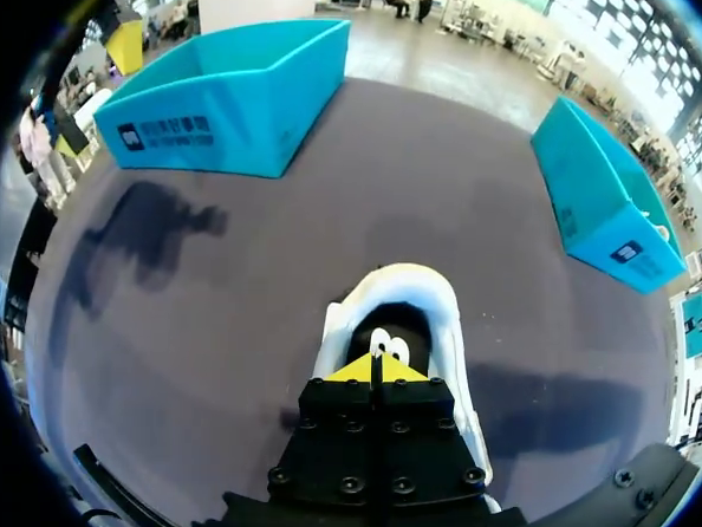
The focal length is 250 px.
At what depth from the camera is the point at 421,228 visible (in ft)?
0.857

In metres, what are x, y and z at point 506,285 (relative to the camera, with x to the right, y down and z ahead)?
(0.173, 0.025, 0.239)

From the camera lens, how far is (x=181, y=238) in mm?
239

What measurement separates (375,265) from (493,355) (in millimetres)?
151

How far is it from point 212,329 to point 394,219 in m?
0.218

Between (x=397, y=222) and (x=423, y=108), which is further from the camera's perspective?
(x=423, y=108)

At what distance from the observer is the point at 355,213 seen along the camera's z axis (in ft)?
0.866

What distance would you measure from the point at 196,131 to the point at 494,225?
1.246 ft

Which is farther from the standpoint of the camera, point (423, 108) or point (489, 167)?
point (423, 108)

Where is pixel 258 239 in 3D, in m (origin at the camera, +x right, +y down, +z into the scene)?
(-0.096, -0.025, 0.244)

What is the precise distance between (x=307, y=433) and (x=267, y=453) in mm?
158

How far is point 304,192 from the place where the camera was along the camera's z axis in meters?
0.272

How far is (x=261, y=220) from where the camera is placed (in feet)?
0.831

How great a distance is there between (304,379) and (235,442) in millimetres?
94

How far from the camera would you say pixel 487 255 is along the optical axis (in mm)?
253

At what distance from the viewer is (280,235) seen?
247mm

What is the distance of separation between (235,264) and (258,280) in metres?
0.032

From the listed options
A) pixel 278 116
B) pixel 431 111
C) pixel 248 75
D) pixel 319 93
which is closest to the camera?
pixel 248 75

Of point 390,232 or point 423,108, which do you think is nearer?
point 390,232

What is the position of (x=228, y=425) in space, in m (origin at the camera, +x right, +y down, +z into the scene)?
(-0.113, 0.142, 0.167)

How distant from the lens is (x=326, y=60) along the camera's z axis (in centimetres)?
27.0

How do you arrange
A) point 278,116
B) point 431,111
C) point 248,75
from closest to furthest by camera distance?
point 248,75
point 278,116
point 431,111

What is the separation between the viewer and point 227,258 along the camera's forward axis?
0.764 feet
